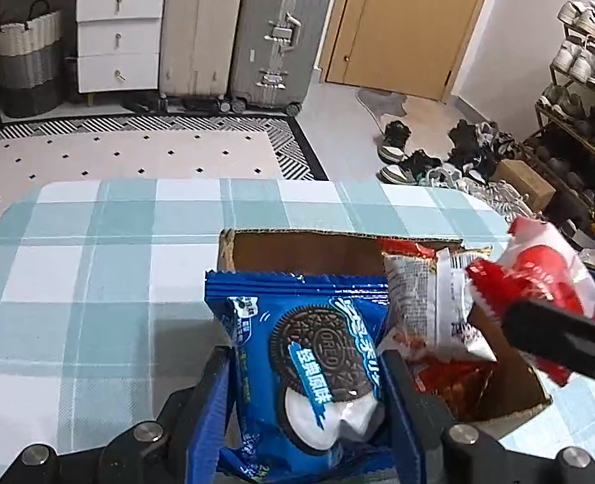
the spot at pixel <349, 177>/the spot at pixel <313, 425> closer to camera: the spot at pixel <313, 425>
camera-to-spot at pixel <266, 207> distance: 0.537 m
viewer distance to the spot at pixel <115, 376>: 0.315 m
the spot at pixel <557, 134> or the spot at pixel <515, 257> nearer camera: the spot at pixel <515, 257>
the spot at pixel <135, 81> distance to camera: 1.612 m
